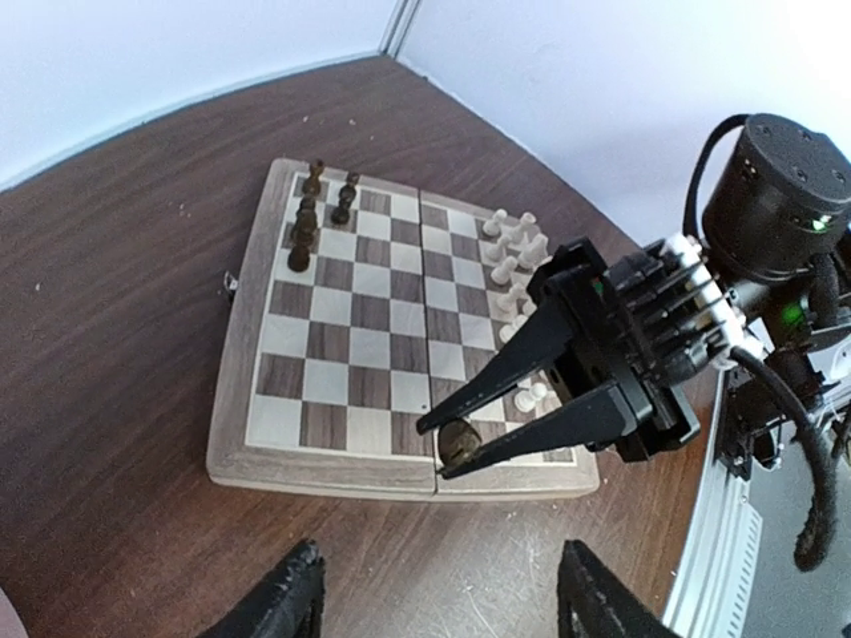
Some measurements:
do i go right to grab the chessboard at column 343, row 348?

no

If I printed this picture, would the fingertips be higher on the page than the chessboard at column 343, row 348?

no

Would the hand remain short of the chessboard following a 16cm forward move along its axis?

yes

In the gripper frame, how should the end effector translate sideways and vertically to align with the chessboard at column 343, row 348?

6.8cm to the left / 4.9cm down

